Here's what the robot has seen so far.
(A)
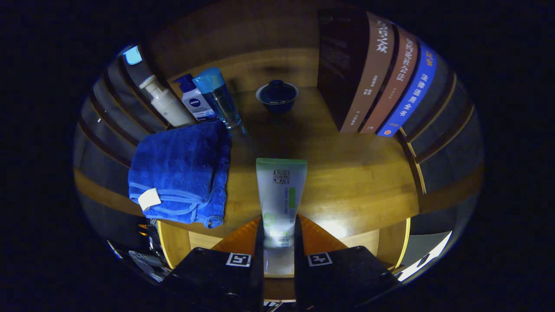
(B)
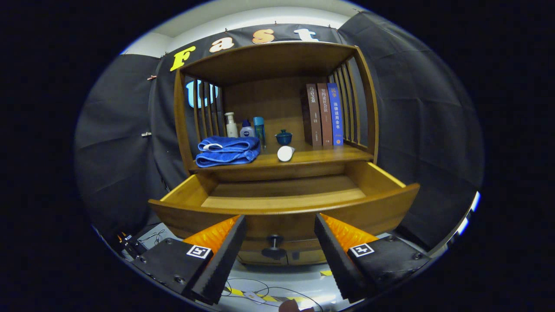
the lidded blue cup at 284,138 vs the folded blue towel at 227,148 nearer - The folded blue towel
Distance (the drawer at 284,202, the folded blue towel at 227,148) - 9.1 in
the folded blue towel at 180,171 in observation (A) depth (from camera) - 6.0 in
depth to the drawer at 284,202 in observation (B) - 13.8 in
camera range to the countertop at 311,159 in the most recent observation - 14.1 in
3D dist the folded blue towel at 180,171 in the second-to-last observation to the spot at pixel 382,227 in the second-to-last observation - 11.9 in
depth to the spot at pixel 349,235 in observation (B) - 3.5 in
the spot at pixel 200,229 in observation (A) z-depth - 6.8 in
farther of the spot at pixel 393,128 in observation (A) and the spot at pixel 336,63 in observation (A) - The spot at pixel 393,128 in observation (A)
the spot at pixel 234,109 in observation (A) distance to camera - 8.7 in
